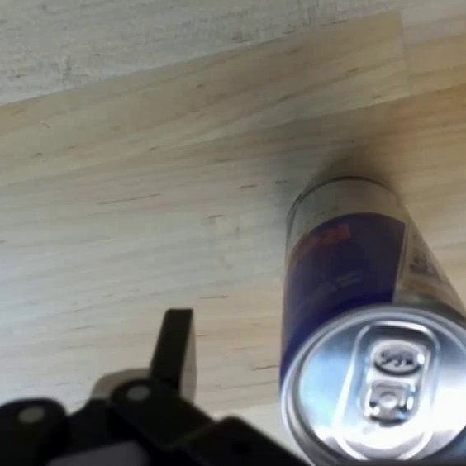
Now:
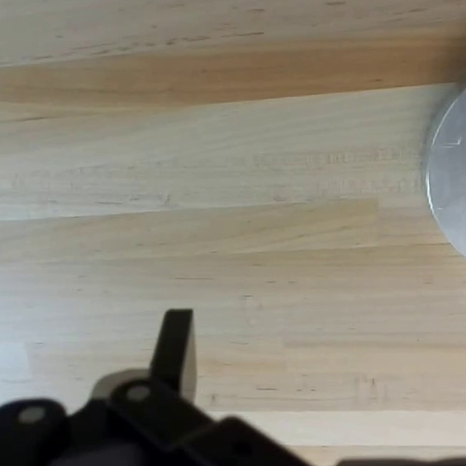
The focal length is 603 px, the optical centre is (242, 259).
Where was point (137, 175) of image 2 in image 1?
[14, 34]
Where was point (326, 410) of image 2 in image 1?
hidden
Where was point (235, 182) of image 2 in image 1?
[167, 20]
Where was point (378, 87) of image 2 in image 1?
out of view
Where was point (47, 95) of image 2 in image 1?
out of view
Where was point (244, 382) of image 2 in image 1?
[231, 360]
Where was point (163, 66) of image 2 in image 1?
out of view
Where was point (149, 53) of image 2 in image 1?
out of view
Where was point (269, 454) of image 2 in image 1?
on the gripper
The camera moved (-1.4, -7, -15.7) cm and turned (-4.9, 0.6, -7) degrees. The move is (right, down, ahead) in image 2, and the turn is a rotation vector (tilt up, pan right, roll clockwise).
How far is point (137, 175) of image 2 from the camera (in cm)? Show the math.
Same point in image 1: (14, 34)
Lens distortion: small
Without the rotation = (14, 34) rotated by (4.9, -0.6, 7) degrees = (31, -56)
Shift in y = -56 - 175 = -231 px
Pixels from centre = -56 - 259 = -315 px
Depth = (focal length * move down - pixels from centre * move ahead) / shift = (603 * (-7) - (-315) * (-15.7)) / (-231) = (-4221 - 4945.5) / (-231) = -9166.5 / (-231) = 39.7 cm
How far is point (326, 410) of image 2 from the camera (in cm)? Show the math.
Same point in image 1: hidden, so can't triangulate
Depth by eye ~ 45.7 cm
